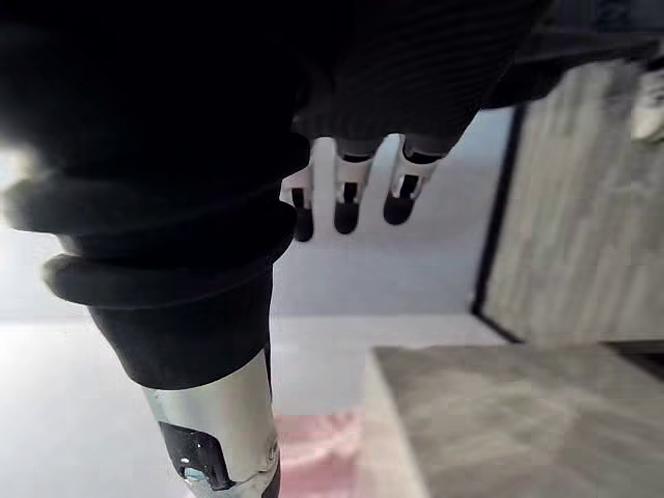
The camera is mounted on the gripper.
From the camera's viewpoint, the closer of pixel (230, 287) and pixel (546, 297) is pixel (230, 287).
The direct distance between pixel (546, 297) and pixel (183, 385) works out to 1223 millimeters.
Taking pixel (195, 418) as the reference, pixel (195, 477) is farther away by 20 millimeters.
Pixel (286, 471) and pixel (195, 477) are 569 millimeters apart.
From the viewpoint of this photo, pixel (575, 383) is 174 millimeters away.
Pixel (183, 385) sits 70 millimeters from the camera.
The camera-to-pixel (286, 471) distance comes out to 570 millimeters.
